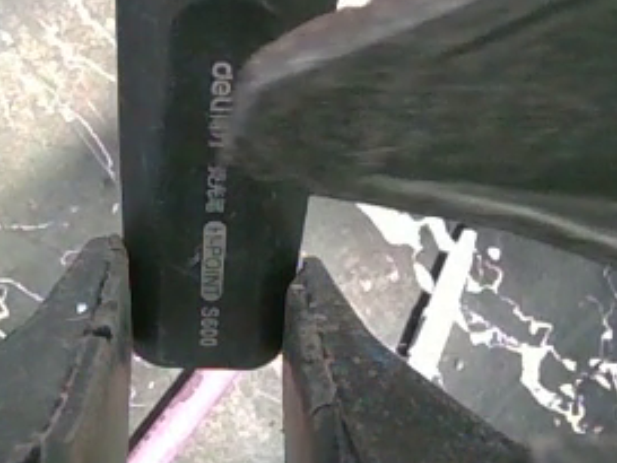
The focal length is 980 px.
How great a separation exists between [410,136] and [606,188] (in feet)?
0.067

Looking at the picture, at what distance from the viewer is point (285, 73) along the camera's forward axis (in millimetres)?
79

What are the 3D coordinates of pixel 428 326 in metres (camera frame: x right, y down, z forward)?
(0.038, 0.030, 0.326)

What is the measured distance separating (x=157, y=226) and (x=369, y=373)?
0.143ft

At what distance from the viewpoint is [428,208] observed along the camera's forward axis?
0.300ft

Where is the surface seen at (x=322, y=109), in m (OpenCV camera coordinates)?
(0.001, -0.010, 0.081)

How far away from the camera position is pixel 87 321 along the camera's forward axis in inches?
4.32

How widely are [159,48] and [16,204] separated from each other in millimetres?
188

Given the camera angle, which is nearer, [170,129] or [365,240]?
[170,129]

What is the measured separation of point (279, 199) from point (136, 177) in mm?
19

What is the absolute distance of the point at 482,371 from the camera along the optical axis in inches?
13.26

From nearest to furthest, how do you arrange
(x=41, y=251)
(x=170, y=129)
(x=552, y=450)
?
(x=552, y=450) < (x=170, y=129) < (x=41, y=251)

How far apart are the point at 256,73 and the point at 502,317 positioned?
27.0 cm

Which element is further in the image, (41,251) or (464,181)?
(41,251)

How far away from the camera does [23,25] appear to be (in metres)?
0.289

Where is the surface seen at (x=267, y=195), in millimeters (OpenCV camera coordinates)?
(-6, -5, 128)

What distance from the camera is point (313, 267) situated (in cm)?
13.6

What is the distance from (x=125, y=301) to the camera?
4.88 inches

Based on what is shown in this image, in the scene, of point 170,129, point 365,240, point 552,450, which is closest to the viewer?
point 552,450

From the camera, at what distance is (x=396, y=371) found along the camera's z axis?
0.099m

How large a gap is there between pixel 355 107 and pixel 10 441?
0.039 m

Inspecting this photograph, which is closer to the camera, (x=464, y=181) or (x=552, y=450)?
(x=552, y=450)

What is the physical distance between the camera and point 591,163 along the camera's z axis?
8.9 centimetres
